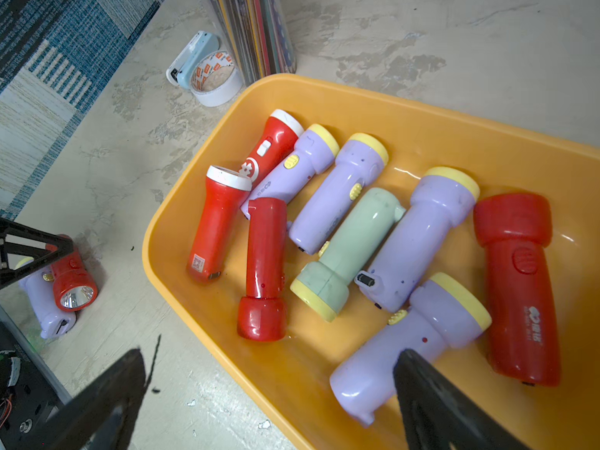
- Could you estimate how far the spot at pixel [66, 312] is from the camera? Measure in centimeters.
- 31.1 cm
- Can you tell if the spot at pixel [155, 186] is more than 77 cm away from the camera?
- no
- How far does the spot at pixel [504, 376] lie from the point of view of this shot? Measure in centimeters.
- 21.7 cm
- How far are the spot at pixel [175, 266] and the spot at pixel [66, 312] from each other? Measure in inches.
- 7.4 in
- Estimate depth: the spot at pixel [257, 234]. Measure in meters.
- 0.242 m
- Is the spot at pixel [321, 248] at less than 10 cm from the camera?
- no
